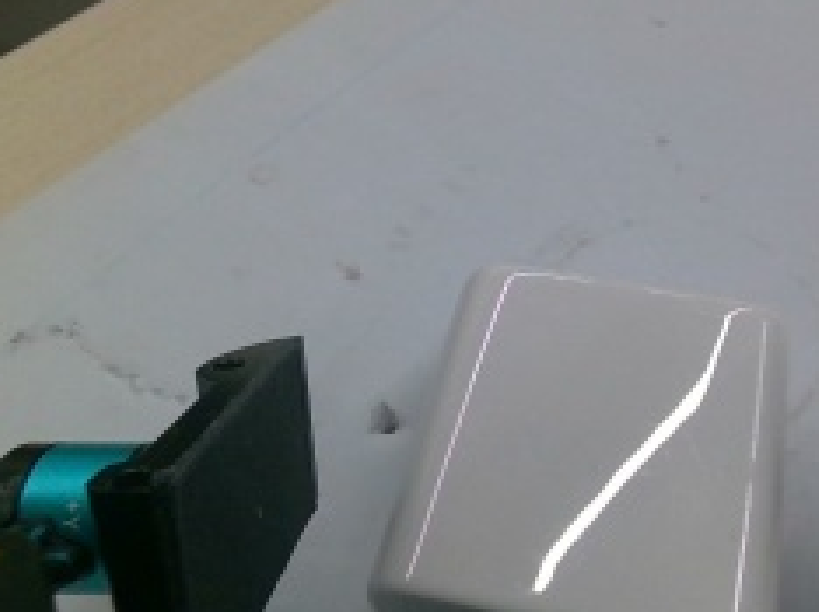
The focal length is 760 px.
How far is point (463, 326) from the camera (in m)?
0.104
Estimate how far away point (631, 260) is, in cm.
14.3
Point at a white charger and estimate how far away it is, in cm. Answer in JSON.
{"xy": [575, 561], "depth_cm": 8.6}
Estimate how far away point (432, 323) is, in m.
0.136
